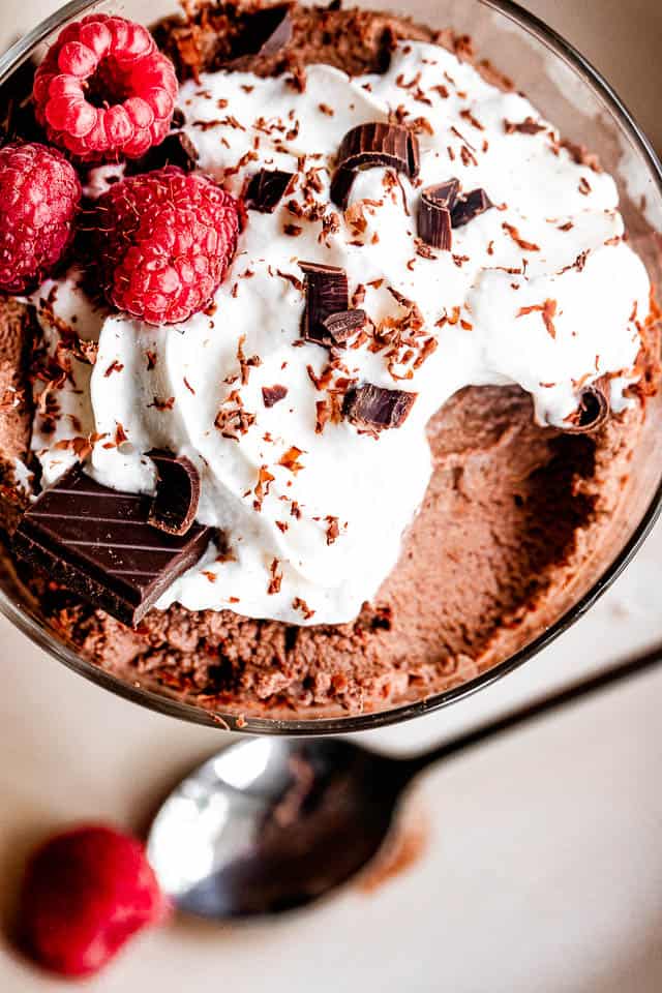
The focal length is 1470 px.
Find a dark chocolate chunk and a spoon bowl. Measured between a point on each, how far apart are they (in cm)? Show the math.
Dark chocolate chunk: pixel (104, 546), depth ~ 20.1 cm
Spoon bowl: pixel (272, 825), depth ~ 27.3 cm
Difference in the image plane ~ 5.8 cm
Depth difference = 27.3 - 20.1 = 7.2 cm
Straight-line distance = sqrt(difference in the image plane**2 + depth difference**2) = sqrt(5.8**2 + 7.2**2) = 9.2 cm
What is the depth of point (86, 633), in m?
0.211
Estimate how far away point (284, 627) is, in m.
0.214
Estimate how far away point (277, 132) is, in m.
0.208
